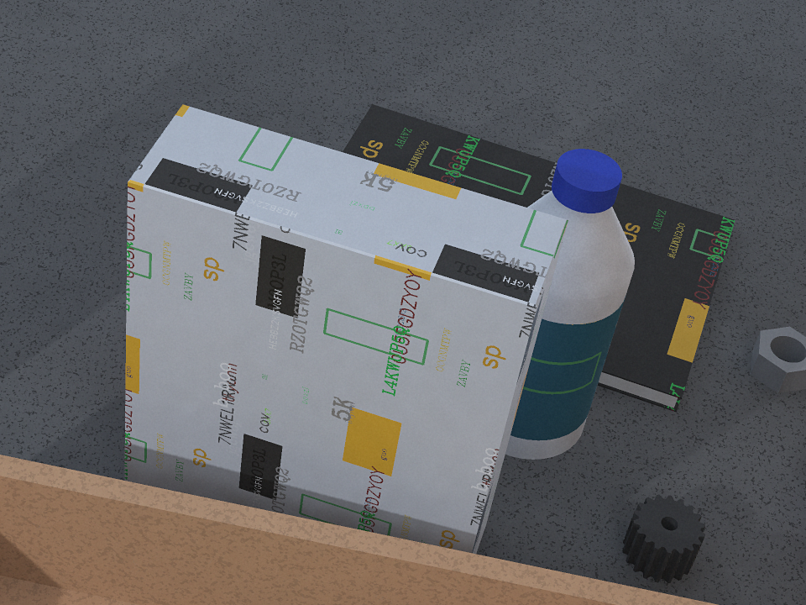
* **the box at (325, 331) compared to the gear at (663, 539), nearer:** the box
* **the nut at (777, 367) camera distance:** 855mm
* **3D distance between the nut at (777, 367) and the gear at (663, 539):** 152mm
